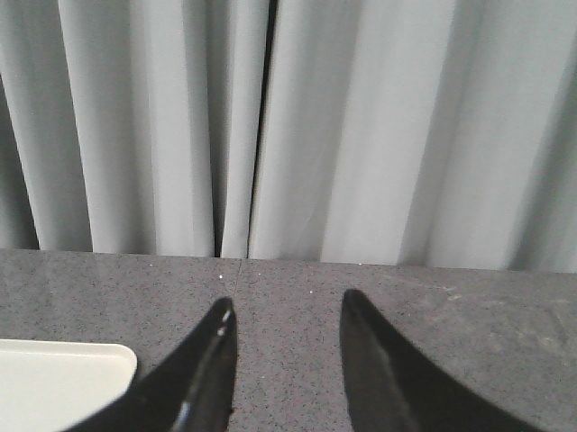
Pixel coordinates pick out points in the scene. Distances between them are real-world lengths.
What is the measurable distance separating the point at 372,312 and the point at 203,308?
0.510 meters

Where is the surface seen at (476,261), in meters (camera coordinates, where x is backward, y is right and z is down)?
(-0.715, 0.305, 0.090)

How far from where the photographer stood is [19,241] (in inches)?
27.71

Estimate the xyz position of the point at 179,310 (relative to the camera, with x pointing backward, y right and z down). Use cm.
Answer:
(-57.3, -13.6, 13.6)

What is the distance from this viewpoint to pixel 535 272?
689 millimetres

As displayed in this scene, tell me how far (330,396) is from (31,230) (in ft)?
1.775

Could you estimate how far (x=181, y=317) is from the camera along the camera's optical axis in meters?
0.563

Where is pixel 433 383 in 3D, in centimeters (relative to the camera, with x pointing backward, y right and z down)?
(-7.2, 2.4, 2.9)

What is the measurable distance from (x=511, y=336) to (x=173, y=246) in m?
0.488

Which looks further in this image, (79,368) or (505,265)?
(505,265)

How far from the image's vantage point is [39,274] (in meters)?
0.631

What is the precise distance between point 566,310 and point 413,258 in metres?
0.215

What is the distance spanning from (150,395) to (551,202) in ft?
2.448

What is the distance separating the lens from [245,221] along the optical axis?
666 millimetres

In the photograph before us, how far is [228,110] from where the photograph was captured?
593mm

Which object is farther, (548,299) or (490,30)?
(548,299)

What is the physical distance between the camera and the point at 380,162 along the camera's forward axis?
2.102 ft

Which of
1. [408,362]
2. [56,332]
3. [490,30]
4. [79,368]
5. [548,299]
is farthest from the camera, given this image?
[548,299]

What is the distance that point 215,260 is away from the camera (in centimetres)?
68.1

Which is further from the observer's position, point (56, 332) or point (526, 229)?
point (526, 229)

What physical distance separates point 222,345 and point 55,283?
2.011ft

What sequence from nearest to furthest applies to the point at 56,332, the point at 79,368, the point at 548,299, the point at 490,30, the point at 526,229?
the point at 79,368 < the point at 56,332 < the point at 490,30 < the point at 548,299 < the point at 526,229

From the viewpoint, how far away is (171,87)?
0.573 metres
